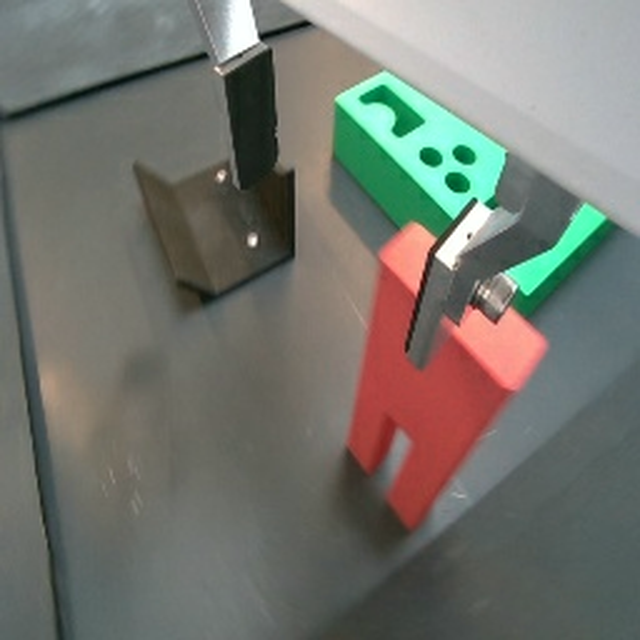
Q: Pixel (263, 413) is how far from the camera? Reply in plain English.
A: I'd estimate 290mm.
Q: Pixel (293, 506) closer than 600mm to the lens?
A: Yep.
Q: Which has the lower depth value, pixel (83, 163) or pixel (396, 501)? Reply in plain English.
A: Pixel (396, 501) sits closer.
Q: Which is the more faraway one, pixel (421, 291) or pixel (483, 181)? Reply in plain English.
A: Pixel (483, 181) is further away.
